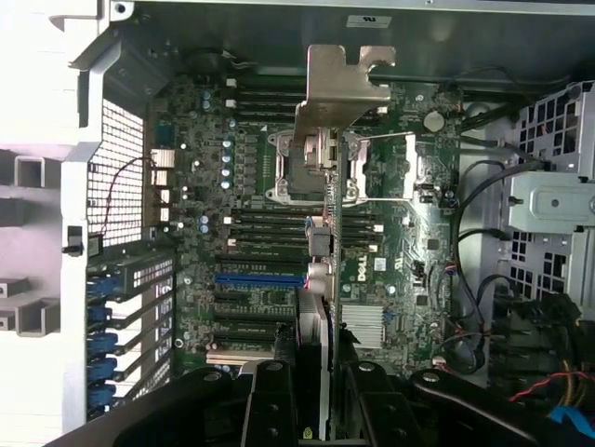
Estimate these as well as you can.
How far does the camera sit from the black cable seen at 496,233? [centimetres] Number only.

38

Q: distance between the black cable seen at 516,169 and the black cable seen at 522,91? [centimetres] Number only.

12

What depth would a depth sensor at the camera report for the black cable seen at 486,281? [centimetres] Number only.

35

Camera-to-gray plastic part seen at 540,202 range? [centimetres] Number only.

29

